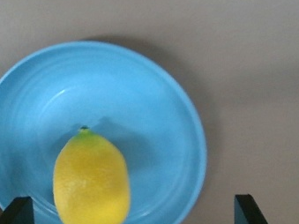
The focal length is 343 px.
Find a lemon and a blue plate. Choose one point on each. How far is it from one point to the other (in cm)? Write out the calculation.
Lemon: pixel (92, 183), depth ≈ 25.7 cm
Blue plate: pixel (138, 93), depth ≈ 29.1 cm
Difference in the image plane ≈ 7.4 cm
Depth difference = 29.1 - 25.7 = 3.4 cm
Total distance = √(difference in the image plane² + depth difference²) = √(7.4² + 3.4²) = 8.1 cm
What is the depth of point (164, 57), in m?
0.294
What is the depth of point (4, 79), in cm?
28.4
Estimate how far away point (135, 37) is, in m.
0.293
